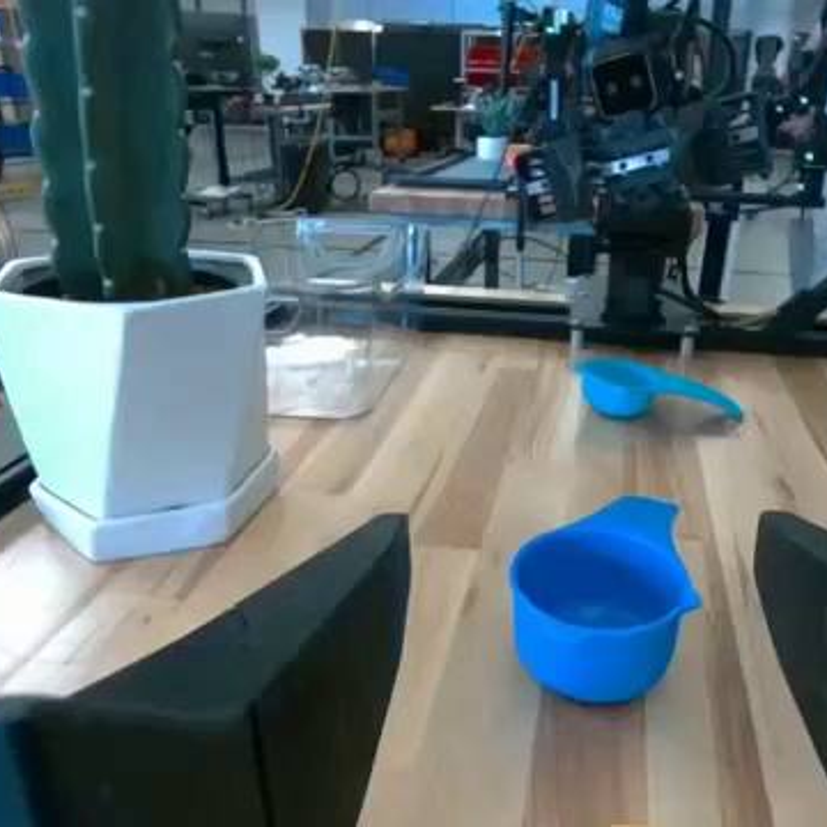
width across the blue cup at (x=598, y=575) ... 7.5 cm
